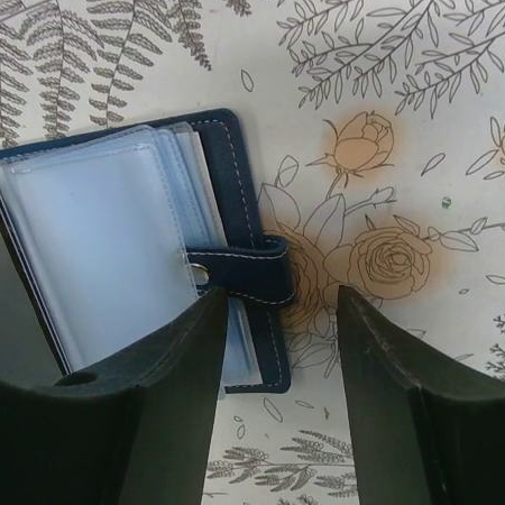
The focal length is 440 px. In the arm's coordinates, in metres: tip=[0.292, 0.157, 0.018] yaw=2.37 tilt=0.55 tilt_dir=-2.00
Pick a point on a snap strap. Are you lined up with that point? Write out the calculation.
Snap strap: pixel (246, 269)
Going straight down, the gripper lands at: (281, 298)
Gap right in the picture ≈ -0.011 m
Gap up in the picture ≈ 0.011 m
Picture right, in the arm's axes = (cos(yaw), sin(yaw)) = (cos(2.37), sin(2.37)) = (-0.717, 0.697)
Picture up, in the arm's axes = (-sin(yaw), cos(yaw)) = (-0.697, -0.717)
Move = gap right × picture right + gap up × picture up = -0.011 × (-0.717, 0.697) + 0.011 × (-0.697, -0.717) = (0.000, -0.016) m
Goal = tip + move = (0.292, 0.157) + (0.000, -0.016) = (0.292, 0.141) m
Distance to move = √(0.000² + (-0.016)²) = 0.016 m
Lined up (within 0.02 m)? 0.016 < 0.02, so yes
